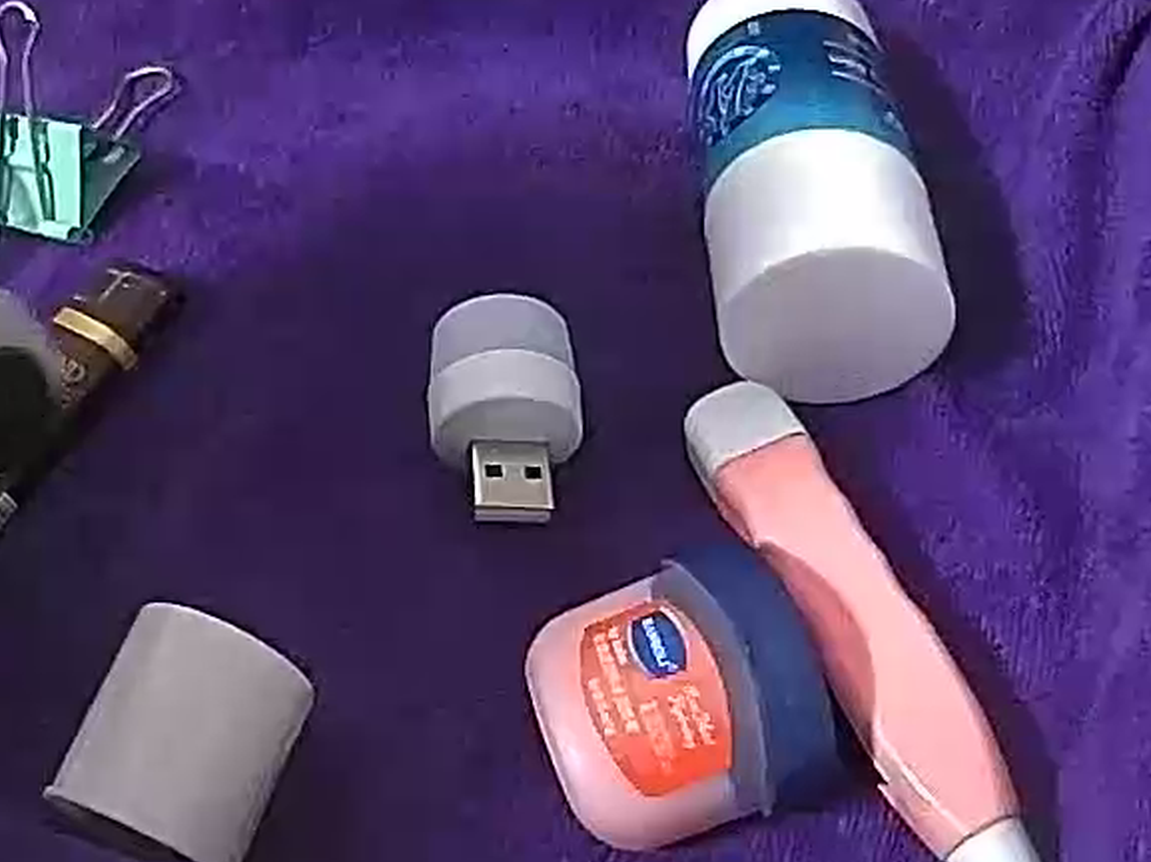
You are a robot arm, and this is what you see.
Prompt: longest dimension the orange label at x=649, y=681
In inches, please. Round it. Say it as you would aloud.
Response: one inch

Prompt: Measure how far the white cylinder cap at x=194, y=717 and the pink tube at x=892, y=671 are from each other. In inches, please. Round it. Say it as you would aloud.
Response: four inches

Prompt: What's the range from the camera to the white cylinder cap at x=194, y=717 (inches)? Round it. Say it as you would aloud.
Response: six inches

